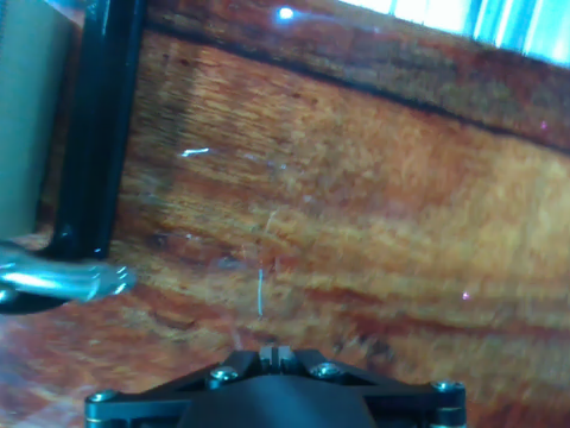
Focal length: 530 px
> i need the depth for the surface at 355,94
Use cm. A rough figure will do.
42 centimetres
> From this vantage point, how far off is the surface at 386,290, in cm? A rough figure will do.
43 centimetres
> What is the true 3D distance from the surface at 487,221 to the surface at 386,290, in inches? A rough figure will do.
4 inches
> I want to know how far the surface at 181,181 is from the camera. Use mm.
428 millimetres
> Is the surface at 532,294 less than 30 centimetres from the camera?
no
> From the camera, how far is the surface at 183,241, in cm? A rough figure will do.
43 centimetres
